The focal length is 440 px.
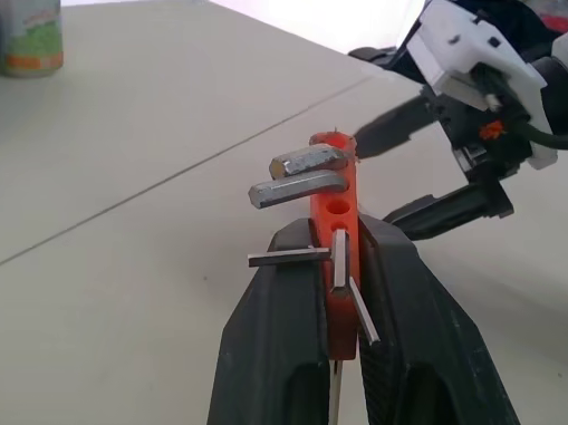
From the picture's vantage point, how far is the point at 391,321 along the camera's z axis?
0.07 meters

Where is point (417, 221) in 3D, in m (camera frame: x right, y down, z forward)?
(0.073, 0.005, 0.238)

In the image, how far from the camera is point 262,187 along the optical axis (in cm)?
8.0

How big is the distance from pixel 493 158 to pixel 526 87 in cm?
4.6

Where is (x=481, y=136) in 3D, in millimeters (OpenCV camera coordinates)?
(101, -39, 221)

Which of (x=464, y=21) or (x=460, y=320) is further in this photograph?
(x=464, y=21)

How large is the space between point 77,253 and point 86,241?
0.01 metres

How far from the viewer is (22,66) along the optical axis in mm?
400

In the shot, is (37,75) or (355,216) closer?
(355,216)

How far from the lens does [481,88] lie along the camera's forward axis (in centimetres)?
18.5

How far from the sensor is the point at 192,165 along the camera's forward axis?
0.34m

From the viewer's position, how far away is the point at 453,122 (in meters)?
0.23

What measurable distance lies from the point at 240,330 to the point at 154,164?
28.9 centimetres

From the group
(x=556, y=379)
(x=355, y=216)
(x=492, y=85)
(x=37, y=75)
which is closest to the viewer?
(x=355, y=216)

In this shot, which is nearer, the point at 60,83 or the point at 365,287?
the point at 365,287

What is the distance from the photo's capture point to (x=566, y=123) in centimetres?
21.7

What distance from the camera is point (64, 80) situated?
0.42 meters

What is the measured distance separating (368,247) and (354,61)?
65.8 centimetres

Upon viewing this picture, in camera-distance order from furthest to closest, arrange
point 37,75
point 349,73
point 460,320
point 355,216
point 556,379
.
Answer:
1. point 349,73
2. point 37,75
3. point 556,379
4. point 355,216
5. point 460,320

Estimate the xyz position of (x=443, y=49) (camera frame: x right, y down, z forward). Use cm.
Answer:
(6.7, -6.9, 18.1)

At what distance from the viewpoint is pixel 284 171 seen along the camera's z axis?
0.08 meters

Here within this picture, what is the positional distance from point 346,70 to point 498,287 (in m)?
0.43

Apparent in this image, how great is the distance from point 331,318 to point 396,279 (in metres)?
0.01
